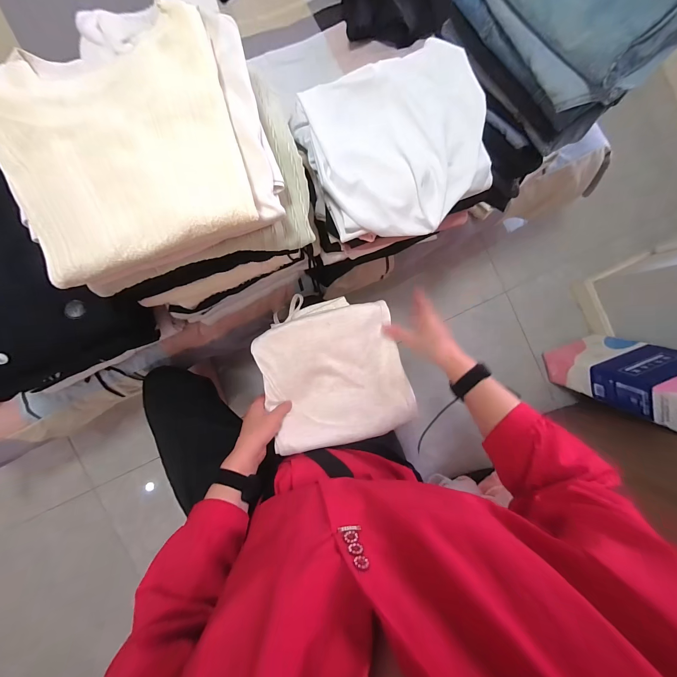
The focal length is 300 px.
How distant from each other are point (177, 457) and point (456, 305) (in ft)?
3.275

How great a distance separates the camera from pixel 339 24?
2.309 ft

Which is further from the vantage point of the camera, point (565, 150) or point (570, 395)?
point (570, 395)

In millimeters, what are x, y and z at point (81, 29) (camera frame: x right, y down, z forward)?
(-514, -617, 603)

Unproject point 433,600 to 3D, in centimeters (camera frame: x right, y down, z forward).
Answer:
(6.0, 16.6, 19.2)

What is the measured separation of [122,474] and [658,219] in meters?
2.212

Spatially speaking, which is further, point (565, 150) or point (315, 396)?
point (565, 150)

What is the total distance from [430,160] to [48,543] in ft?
5.677

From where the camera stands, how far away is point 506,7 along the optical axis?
414mm

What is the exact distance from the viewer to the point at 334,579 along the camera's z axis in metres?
0.218

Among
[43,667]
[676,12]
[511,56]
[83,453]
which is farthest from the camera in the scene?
[43,667]

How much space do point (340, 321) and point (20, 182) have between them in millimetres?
407

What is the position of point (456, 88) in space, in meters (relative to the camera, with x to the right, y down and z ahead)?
(0.170, -0.360, 0.435)

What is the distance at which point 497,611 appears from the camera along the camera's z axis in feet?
0.588

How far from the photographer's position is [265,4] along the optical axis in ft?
2.304

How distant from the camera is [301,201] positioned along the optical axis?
384 mm

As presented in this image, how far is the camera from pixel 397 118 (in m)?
0.431

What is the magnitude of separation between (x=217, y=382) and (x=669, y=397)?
1286mm

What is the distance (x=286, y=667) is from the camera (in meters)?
0.178

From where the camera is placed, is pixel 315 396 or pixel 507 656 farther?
pixel 315 396

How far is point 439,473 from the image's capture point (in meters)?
1.089

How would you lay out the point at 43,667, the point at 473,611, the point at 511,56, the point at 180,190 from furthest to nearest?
1. the point at 43,667
2. the point at 511,56
3. the point at 180,190
4. the point at 473,611

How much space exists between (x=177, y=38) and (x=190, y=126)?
0.289 ft
